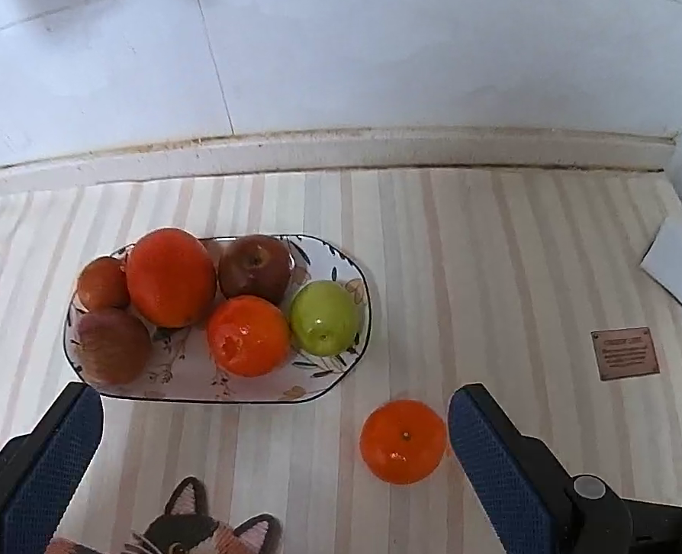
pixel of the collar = Collar not found
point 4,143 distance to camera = 446 millimetres
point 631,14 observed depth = 339 millimetres
